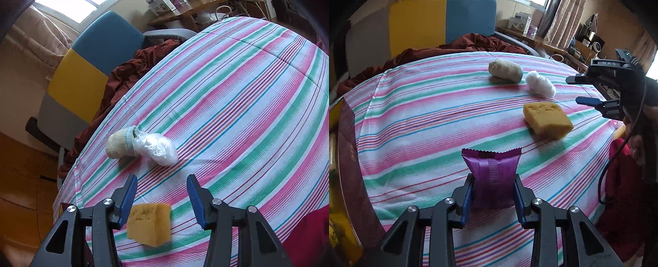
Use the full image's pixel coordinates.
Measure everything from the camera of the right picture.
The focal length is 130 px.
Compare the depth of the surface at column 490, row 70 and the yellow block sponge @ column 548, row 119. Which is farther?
the surface at column 490, row 70
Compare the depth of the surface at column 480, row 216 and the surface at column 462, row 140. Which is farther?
the surface at column 462, row 140
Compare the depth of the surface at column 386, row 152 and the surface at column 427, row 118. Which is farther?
the surface at column 427, row 118
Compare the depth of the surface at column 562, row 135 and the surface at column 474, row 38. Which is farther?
the surface at column 474, row 38
